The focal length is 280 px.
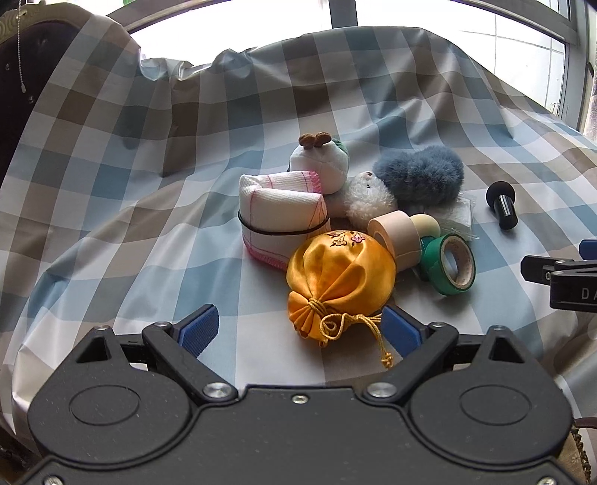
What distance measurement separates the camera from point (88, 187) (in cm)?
36.1

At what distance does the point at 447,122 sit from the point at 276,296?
42.0 cm

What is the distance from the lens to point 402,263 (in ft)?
0.662

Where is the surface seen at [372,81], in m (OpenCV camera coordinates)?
(0.131, -0.295, 0.436)

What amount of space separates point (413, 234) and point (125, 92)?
545 mm

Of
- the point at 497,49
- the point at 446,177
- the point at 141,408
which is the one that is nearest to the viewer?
the point at 141,408

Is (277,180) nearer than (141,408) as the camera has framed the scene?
No

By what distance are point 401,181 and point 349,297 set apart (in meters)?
0.130

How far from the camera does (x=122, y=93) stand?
1.300ft

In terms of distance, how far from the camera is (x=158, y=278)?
248mm

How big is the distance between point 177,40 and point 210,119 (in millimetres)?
441

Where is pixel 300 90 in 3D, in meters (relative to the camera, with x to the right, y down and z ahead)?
(0.000, -0.272, 0.444)

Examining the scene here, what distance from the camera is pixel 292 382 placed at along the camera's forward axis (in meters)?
0.170

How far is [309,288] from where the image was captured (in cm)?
18.5

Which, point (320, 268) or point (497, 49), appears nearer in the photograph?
point (320, 268)

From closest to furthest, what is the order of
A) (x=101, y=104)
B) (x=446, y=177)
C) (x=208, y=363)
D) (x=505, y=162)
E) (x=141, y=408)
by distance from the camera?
1. (x=141, y=408)
2. (x=208, y=363)
3. (x=446, y=177)
4. (x=505, y=162)
5. (x=101, y=104)

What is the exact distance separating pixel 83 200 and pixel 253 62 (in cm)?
38.7

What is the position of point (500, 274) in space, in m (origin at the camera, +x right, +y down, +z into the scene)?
(0.180, 0.028, 0.202)

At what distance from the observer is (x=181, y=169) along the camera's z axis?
1.451ft

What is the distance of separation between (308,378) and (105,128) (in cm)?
51.4

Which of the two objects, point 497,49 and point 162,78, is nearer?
point 162,78

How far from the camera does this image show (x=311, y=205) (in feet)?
0.693

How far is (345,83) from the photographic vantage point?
1.451ft
